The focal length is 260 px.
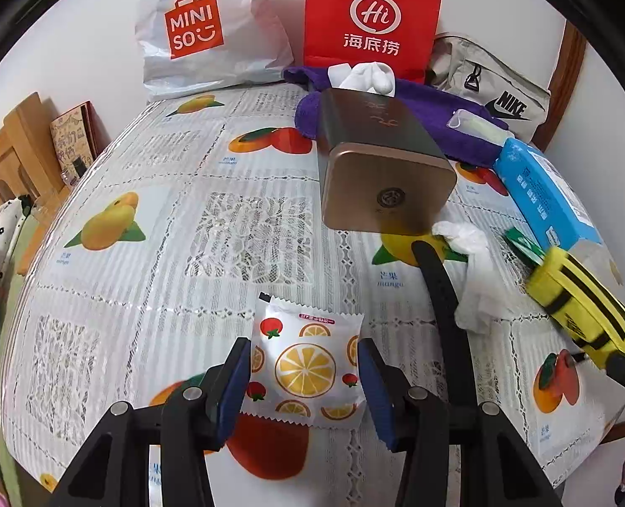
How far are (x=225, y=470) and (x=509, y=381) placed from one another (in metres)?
0.18

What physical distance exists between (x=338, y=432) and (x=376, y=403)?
0.04 m

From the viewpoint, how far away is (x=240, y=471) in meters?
0.08

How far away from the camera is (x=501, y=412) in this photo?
5.4 cm

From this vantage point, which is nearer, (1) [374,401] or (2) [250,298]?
(1) [374,401]

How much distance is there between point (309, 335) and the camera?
0.12 m

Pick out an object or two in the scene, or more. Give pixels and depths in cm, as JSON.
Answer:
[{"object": "fruit-print sachet", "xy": [306, 360], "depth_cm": 11.5}]

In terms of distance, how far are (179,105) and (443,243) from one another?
15.55 inches

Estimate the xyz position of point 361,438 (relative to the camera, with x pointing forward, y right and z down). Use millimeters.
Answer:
(98, 24, 87)

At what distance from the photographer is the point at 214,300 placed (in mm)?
135

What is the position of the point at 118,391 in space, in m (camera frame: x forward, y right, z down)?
(0.096, -0.107, 0.073)

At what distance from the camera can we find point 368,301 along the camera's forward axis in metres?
0.14

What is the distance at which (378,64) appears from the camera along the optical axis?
0.714 feet

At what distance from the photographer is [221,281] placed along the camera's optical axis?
0.467 ft

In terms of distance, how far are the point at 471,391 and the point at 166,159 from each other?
312mm

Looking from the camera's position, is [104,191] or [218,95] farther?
[218,95]

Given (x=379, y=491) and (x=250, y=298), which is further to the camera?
(x=250, y=298)

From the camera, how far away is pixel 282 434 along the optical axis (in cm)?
9.7
